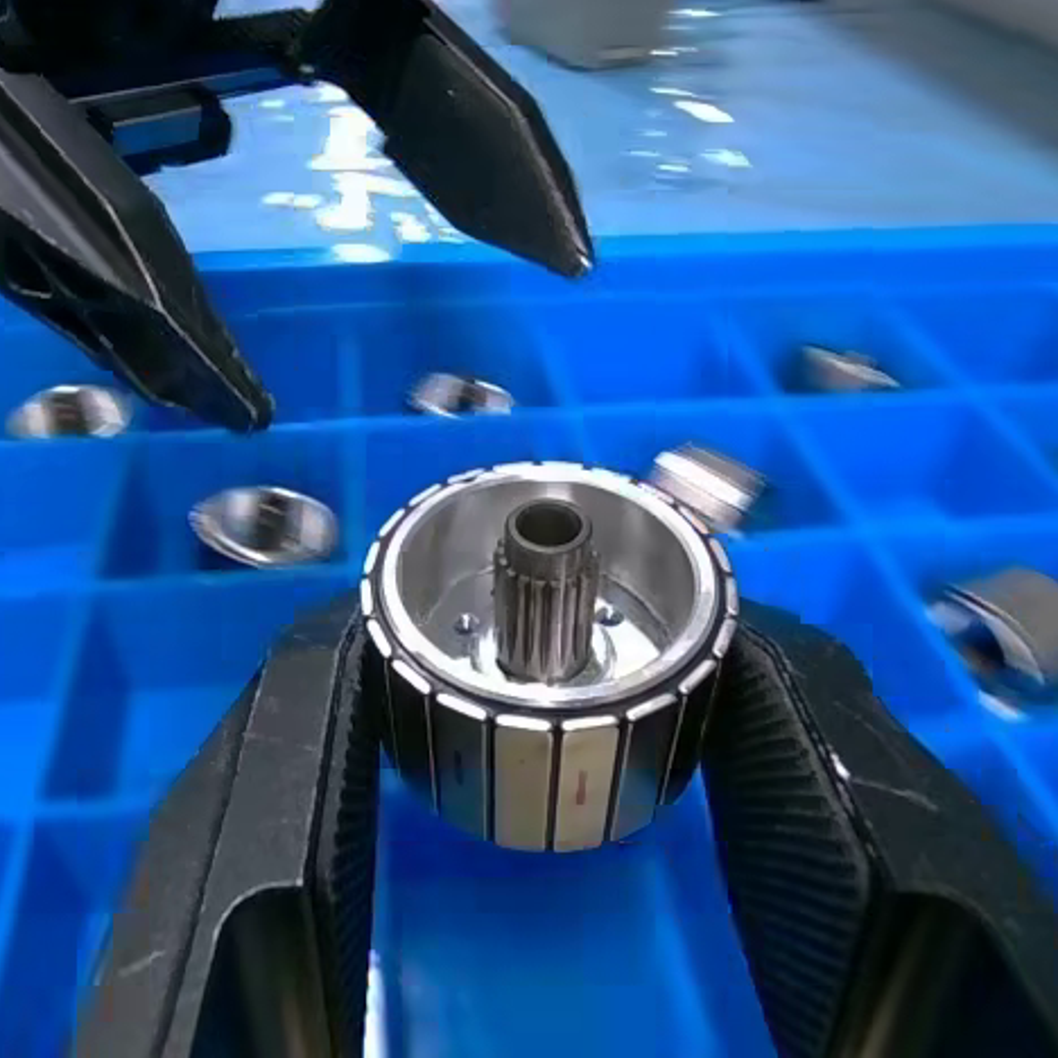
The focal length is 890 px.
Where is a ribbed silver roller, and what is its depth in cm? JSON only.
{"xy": [545, 640], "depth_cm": 8.1}
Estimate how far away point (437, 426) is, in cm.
20.5
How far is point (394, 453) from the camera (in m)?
0.207
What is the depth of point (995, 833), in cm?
6.1
